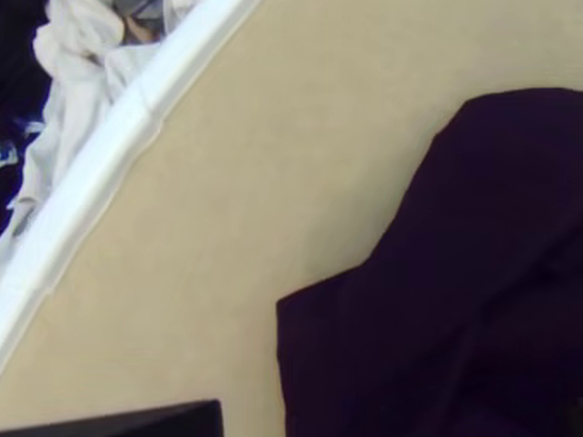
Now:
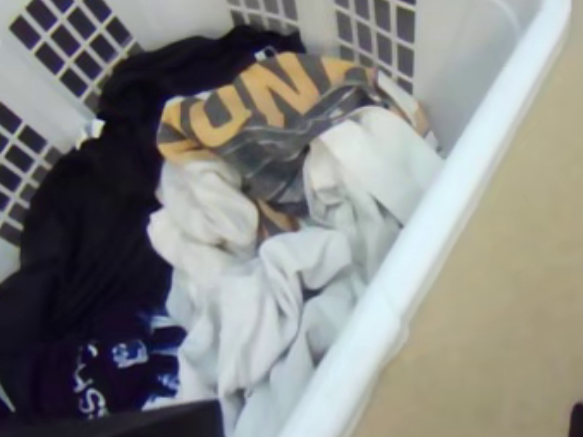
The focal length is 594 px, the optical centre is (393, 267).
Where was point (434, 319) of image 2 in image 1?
[188, 116]
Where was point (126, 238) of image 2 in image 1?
[13, 50]
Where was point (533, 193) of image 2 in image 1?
[305, 10]
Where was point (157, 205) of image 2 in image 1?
[44, 20]
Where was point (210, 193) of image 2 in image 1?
[83, 8]
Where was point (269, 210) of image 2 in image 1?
[133, 25]
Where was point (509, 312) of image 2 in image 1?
[256, 116]
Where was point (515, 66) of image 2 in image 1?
out of view
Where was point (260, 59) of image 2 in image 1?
out of view
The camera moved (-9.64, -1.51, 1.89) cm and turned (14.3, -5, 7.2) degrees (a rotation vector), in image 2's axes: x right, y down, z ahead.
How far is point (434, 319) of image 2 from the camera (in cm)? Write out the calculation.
In image 1: (188, 116)
Lens distortion: too large to triangulate
Depth by eye ≈ 26.2 cm
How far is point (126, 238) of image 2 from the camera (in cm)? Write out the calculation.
In image 1: (13, 50)
Lens distortion: too large to triangulate
Depth by eye ≈ 50.7 cm
